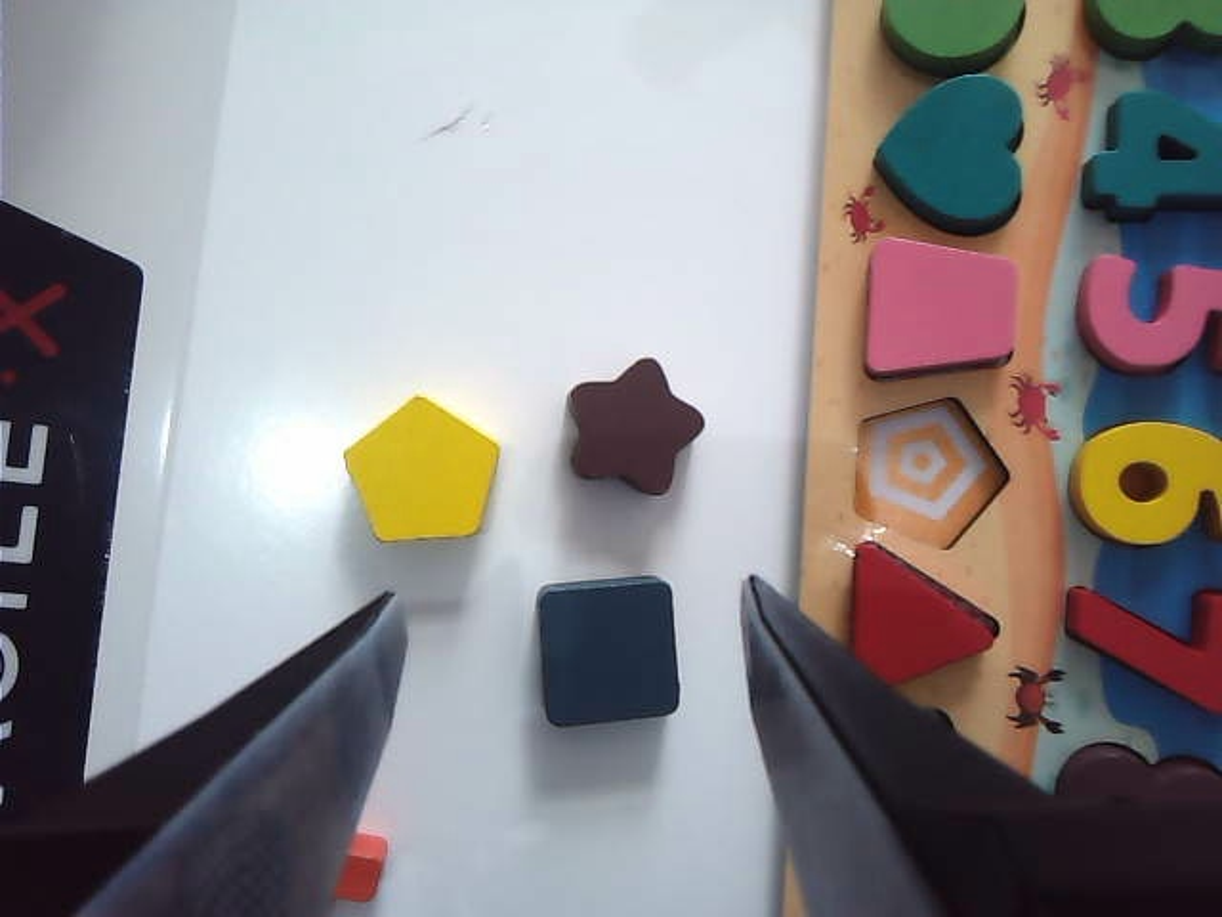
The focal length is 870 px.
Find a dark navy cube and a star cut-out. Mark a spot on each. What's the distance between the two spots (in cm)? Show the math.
Dark navy cube: at (604, 629), depth ≈ 20.8 cm
Star cut-out: at (634, 425), depth ≈ 21.2 cm
Offset across the image ≈ 5.0 cm
Depth offset = 21.2 − 20.8 = 0.4 cm
Straight-line distance = √(offset across the image² + depth offset²) = √(5.0² + 0.4²) = 5.0 cm
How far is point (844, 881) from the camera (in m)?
0.094
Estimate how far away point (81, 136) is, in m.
0.250
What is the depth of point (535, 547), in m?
0.218
